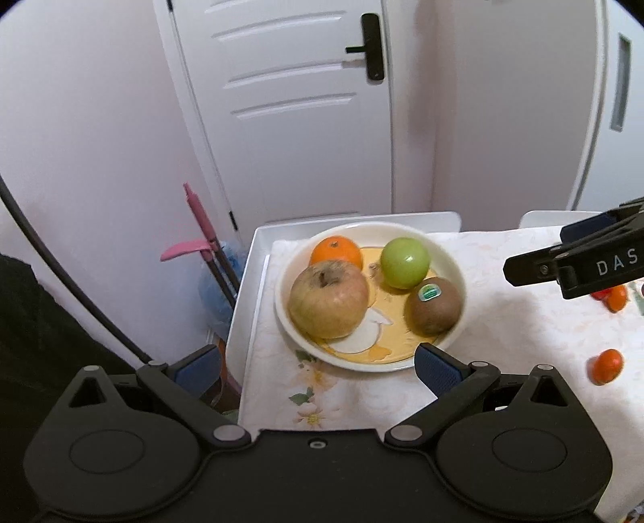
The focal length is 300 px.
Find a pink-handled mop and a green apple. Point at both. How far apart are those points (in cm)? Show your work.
Pink-handled mop: pixel (203, 223), depth ≈ 47.8 cm
Green apple: pixel (404, 262), depth ≈ 29.1 cm
Difference across the image ≈ 29.1 cm
Depth difference = 47.8 - 29.1 = 18.7 cm
Total distance = √(difference across the image² + depth difference²) = √(29.1² + 18.7²) = 34.6 cm
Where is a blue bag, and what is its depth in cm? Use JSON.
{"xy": [213, 303], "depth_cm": 95.3}
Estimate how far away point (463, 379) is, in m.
0.085
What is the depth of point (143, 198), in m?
0.779
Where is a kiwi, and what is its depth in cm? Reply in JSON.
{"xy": [433, 305], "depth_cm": 25.6}
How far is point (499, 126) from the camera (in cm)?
59.8
